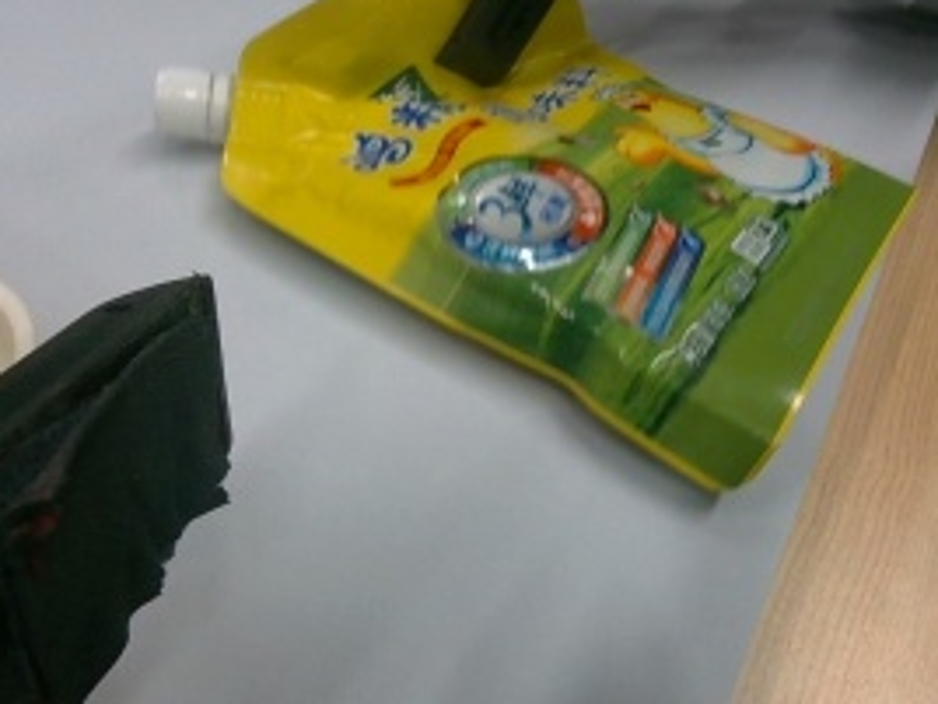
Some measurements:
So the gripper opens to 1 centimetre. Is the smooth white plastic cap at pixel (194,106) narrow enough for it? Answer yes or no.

no

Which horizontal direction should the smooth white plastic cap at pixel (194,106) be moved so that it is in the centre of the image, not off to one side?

right

